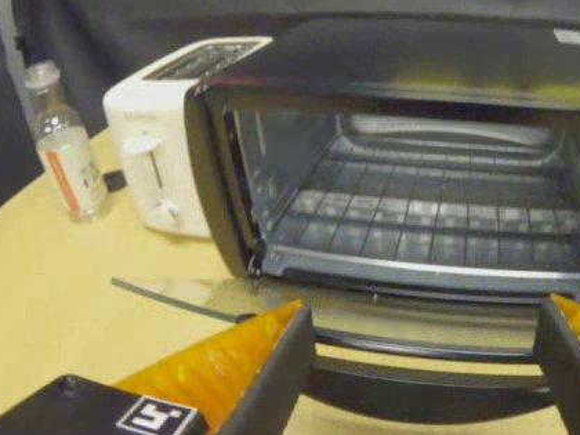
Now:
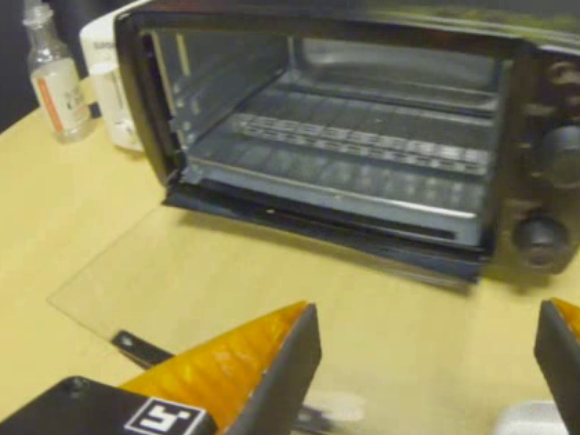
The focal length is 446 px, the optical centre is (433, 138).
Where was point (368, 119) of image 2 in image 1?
[444, 186]
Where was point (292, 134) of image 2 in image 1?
[368, 211]
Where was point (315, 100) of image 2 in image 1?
[380, 167]
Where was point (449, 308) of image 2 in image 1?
hidden
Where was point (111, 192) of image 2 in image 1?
[158, 280]
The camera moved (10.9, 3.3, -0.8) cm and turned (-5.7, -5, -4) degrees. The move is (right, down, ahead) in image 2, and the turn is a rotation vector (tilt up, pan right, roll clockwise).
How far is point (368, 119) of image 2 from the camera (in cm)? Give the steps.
In image 1: (444, 186)
Lens distortion: too large to triangulate
Depth by eye ≈ 43.1 cm
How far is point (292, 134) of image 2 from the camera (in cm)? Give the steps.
In image 1: (368, 211)
Lens distortion: too large to triangulate
Depth by eye ≈ 39.6 cm
